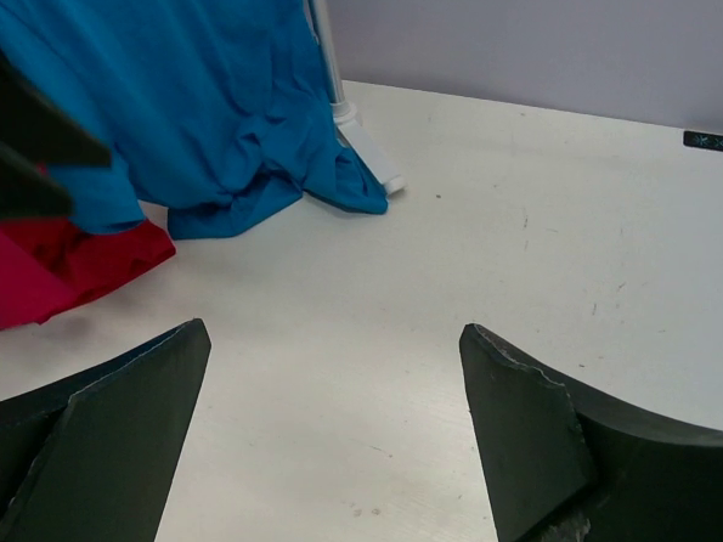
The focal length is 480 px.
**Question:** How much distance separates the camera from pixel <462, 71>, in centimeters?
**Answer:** Around 71.7 centimeters

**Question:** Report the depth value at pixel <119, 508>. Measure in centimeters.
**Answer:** Around 9.4 centimeters

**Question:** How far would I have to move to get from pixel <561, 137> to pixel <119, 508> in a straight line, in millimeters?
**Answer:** Around 689 millimeters

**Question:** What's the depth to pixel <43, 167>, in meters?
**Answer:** Around 0.307 meters

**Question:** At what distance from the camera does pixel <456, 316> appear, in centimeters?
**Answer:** Around 50.3 centimeters

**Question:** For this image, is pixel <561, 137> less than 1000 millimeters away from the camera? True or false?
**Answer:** True

